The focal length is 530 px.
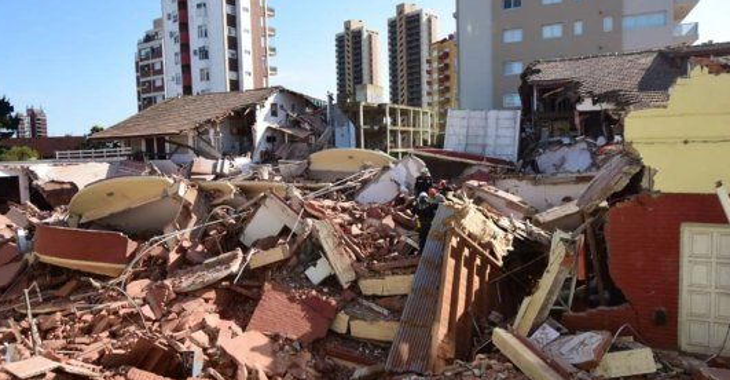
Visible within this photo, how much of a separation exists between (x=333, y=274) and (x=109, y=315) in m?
3.56

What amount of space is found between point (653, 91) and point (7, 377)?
2115 cm

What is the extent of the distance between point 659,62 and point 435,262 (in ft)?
63.7

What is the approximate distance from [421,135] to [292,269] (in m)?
36.5

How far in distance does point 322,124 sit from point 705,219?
2623 centimetres

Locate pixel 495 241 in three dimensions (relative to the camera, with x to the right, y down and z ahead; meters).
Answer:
(1.94, 0.76, 7.89)

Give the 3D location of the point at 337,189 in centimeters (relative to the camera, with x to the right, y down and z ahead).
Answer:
(-72, -2, 1383)

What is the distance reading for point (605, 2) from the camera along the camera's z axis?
34892mm

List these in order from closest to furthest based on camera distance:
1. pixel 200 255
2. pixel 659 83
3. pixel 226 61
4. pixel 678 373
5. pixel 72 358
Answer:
1. pixel 678 373
2. pixel 72 358
3. pixel 200 255
4. pixel 659 83
5. pixel 226 61

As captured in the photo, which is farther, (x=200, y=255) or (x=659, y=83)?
(x=659, y=83)

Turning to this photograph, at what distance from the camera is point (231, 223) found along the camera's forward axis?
10.4 metres

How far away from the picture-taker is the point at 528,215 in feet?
33.9

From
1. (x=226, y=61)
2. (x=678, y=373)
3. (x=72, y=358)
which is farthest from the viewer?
(x=226, y=61)

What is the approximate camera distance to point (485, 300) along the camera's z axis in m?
7.71

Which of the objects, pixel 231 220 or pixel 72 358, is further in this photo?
pixel 231 220

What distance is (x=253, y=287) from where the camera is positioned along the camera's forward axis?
872 cm

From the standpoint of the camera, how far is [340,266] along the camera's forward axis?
8499mm

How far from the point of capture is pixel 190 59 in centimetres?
5293

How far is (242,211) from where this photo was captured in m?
10.8

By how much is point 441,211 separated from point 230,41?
48.4 meters

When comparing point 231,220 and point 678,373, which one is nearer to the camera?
point 678,373

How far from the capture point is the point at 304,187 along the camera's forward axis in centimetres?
1419

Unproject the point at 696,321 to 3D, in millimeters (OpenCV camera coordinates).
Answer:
(4137, 1639, 6691)
